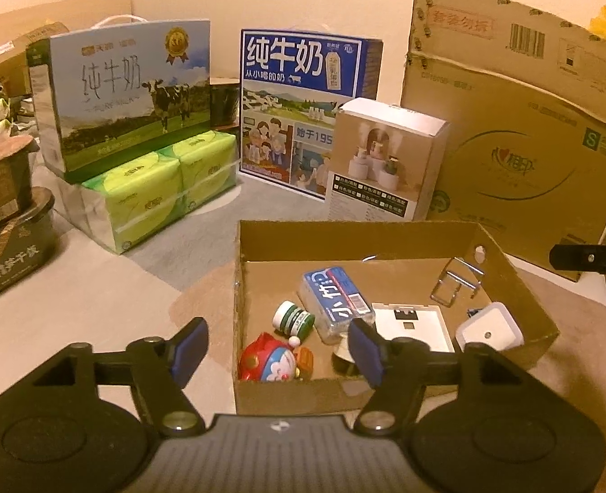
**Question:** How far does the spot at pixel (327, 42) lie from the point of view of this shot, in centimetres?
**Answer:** Around 43.0 centimetres.

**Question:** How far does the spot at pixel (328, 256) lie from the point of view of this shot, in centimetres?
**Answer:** Around 43.3 centimetres.

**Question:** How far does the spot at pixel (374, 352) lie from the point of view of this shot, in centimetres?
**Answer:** Around 10.2 centimetres.

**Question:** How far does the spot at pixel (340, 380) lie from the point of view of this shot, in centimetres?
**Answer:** Around 22.9 centimetres.

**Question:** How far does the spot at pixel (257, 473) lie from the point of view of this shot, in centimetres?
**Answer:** Around 4.6 centimetres.

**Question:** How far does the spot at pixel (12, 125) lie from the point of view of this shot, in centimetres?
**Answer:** Around 68.8 centimetres.

